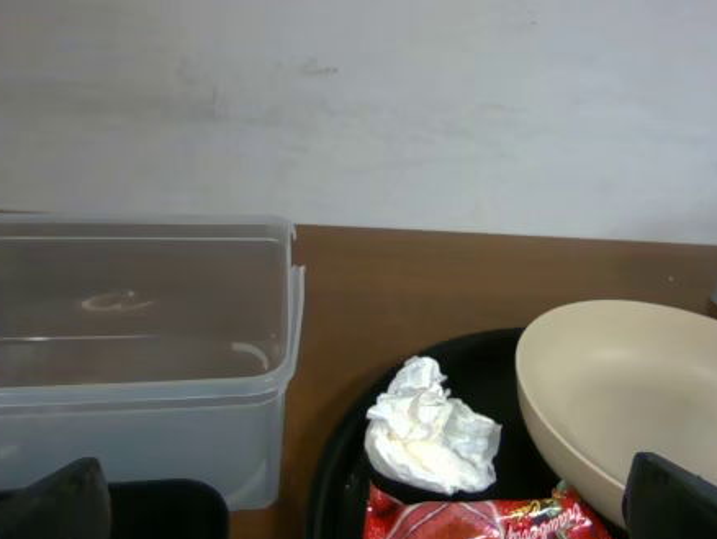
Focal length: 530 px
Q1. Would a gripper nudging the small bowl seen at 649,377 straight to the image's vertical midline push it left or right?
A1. Left.

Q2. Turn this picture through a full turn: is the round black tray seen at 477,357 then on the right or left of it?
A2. Right.

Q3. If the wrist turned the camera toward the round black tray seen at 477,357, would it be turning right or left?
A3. Right.

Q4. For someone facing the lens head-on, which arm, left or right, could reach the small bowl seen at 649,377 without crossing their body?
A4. Left.

